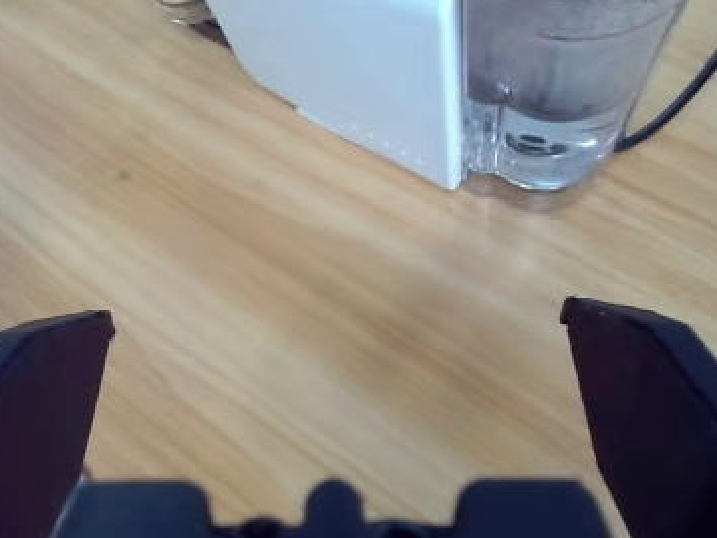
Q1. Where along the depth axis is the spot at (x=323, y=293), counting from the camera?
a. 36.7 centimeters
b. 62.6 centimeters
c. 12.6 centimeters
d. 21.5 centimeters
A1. a. 36.7 centimeters

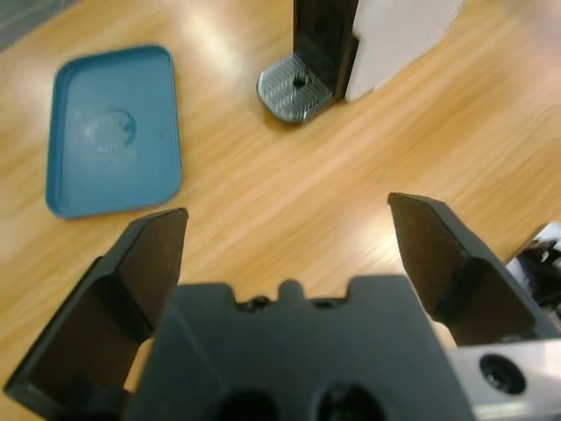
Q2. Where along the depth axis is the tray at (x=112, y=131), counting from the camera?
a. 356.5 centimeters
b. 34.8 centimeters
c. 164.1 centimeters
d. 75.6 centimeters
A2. b. 34.8 centimeters

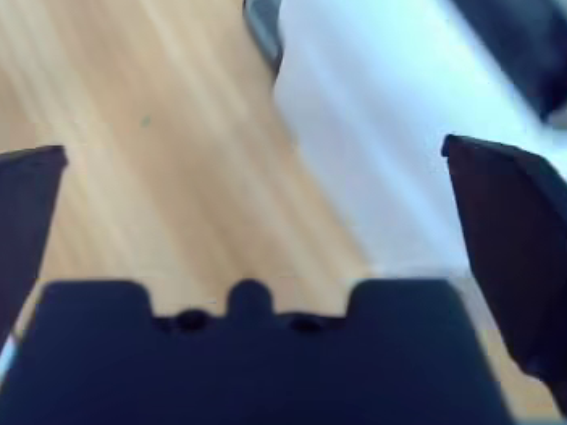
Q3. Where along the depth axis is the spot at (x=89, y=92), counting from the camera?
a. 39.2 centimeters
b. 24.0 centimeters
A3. a. 39.2 centimeters

